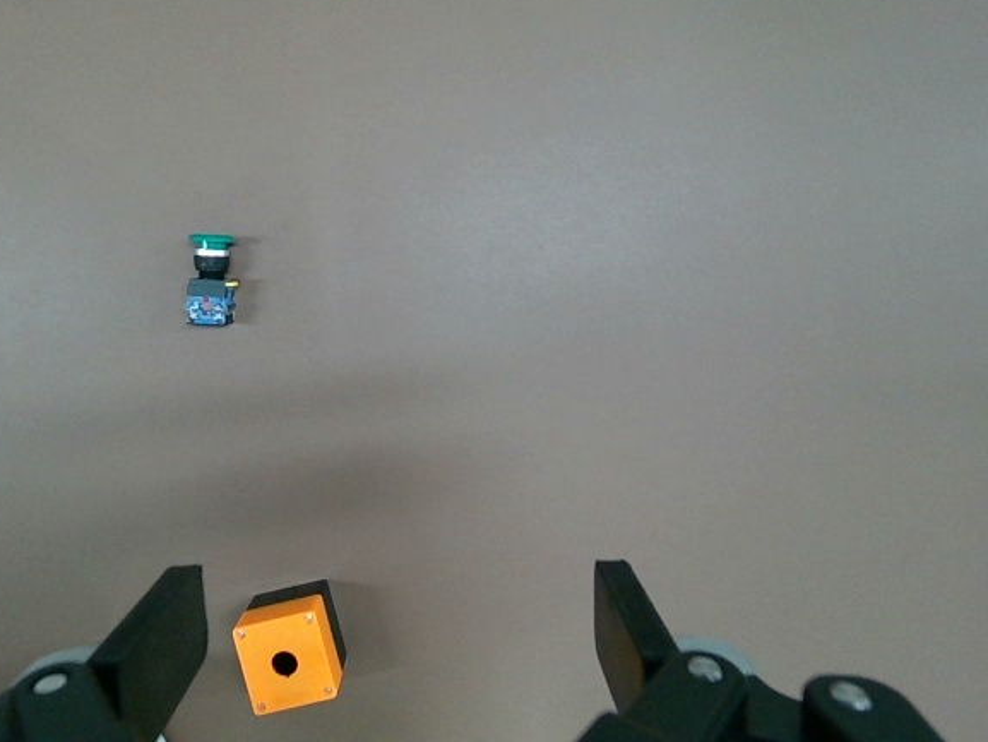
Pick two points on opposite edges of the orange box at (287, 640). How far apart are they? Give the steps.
Physical span ~ 9.6 cm
Edges: (276, 592), (304, 705)
Apparent span = sqrt((304 - 276)**2 + (705 - 592)**2) = 116 px
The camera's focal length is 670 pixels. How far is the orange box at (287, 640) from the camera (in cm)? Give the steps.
Distance from the camera = focal length * physical span / apparent span = 670 * 9.6 / 116 = 55.4 cm
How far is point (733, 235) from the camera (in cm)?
59.0
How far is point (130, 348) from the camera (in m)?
0.596
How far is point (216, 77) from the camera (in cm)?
58.0
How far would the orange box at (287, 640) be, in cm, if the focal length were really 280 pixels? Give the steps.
Distance from the camera = focal length * physical span / apparent span = 280 * 9.6 / 116 = 23.2 cm
